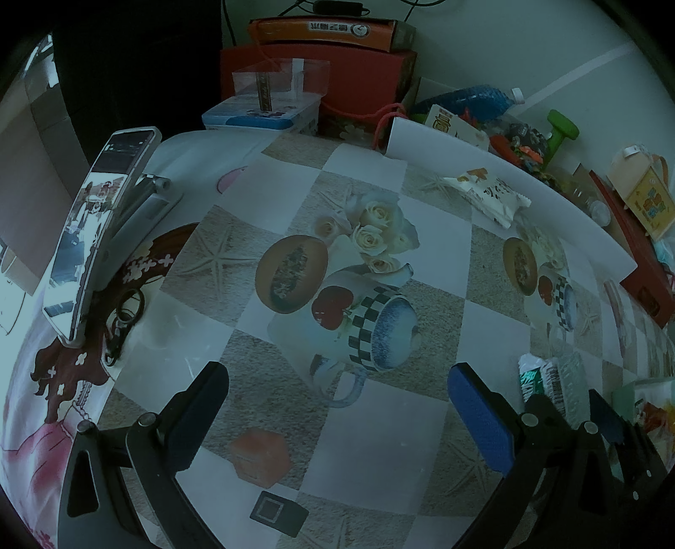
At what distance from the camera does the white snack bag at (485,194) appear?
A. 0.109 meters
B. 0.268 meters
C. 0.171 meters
C

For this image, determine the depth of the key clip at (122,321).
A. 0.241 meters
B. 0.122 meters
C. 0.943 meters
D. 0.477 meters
B

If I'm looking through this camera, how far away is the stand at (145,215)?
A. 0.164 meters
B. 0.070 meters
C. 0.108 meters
A

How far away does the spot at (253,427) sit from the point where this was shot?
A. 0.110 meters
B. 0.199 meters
A

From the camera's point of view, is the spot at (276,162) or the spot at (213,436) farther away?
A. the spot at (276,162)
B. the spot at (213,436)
A

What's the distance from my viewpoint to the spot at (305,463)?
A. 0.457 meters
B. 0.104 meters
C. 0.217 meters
B

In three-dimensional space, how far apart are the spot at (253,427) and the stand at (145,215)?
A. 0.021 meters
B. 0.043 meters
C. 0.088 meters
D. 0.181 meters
D

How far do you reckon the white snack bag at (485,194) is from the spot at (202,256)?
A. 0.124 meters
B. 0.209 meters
B

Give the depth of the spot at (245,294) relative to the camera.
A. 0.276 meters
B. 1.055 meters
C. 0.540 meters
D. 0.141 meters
D

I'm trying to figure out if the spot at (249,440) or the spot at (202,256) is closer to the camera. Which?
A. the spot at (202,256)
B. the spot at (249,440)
B

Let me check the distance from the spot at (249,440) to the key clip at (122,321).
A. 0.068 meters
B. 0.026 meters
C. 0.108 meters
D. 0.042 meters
C

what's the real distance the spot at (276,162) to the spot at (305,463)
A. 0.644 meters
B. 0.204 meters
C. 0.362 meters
B

